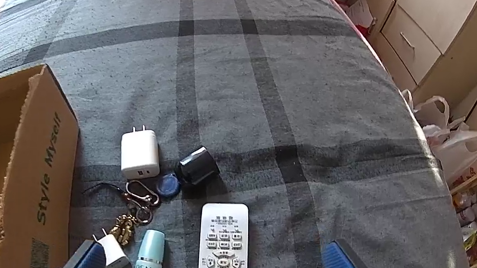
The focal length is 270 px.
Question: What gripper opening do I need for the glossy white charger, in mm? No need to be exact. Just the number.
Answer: 45

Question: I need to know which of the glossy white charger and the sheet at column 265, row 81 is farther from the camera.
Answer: sheet

